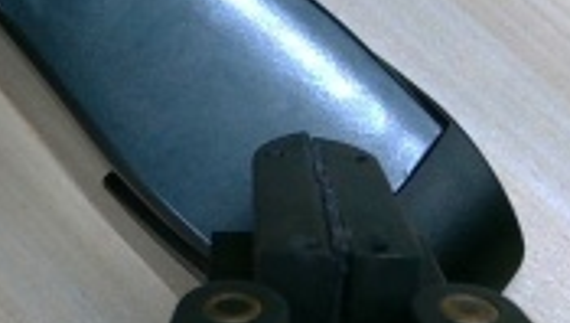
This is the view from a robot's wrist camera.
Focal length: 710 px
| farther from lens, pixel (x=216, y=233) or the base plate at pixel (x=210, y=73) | The base plate at pixel (x=210, y=73) |
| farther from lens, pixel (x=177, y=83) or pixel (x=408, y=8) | Pixel (x=408, y=8) |
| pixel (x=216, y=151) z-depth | 4in |
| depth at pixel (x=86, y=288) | 5in |
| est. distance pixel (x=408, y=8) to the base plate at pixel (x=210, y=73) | 2in |
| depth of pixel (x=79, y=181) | 5in |
